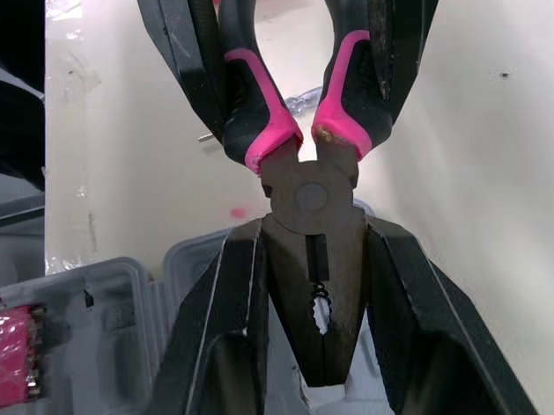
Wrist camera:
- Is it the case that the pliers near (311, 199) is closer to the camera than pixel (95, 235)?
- Yes
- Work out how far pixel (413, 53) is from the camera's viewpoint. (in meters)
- Somewhere near 0.082m.
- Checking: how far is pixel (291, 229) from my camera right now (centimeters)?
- Looks like 8.4cm.
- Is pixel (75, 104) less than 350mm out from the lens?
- Yes
